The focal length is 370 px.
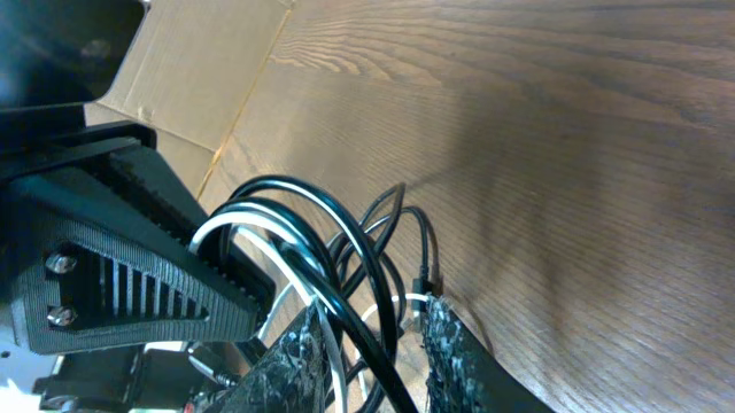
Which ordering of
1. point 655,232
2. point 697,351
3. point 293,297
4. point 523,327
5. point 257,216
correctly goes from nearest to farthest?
point 257,216
point 697,351
point 655,232
point 523,327
point 293,297

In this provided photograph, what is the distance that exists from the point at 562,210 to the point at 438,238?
0.083 m

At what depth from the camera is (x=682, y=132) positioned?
6.36 inches

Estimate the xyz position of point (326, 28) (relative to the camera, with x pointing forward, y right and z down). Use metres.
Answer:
(0.597, -0.060, -0.284)

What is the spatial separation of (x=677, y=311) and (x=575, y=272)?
4.0 cm

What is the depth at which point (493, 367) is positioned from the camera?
0.063m

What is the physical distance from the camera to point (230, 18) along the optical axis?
799 mm

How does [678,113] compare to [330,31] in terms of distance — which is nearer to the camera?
[678,113]

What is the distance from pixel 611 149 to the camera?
183 mm

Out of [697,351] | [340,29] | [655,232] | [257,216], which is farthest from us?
[340,29]

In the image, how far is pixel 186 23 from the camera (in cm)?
77.0

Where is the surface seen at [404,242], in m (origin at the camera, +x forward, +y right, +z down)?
(0.278, 0.030, 0.028)

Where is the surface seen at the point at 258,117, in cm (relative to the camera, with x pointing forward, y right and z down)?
(72.7, -20.5, -17.1)

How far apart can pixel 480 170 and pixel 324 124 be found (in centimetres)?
26.9

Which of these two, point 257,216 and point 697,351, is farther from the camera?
point 697,351

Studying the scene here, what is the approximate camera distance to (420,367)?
229mm

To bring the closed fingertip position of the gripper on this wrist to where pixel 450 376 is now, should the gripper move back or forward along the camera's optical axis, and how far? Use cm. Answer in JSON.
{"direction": "back", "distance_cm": 2.9}

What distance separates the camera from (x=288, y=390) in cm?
6.1

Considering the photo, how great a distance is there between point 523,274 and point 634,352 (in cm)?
5.9

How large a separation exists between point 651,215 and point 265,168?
51.5 cm

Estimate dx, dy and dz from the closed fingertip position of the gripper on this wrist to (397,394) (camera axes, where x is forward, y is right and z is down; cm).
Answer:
(0.2, 0.9, 1.5)

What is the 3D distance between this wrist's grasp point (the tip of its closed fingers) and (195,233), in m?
0.065

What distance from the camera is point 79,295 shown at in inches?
4.58

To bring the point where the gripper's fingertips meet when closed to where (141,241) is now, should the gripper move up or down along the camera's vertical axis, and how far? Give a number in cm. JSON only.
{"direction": "up", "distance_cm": 2.4}

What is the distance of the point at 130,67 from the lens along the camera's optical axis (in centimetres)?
76.2

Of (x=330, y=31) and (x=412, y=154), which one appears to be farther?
(x=330, y=31)

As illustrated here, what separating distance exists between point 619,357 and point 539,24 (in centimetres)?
20.7
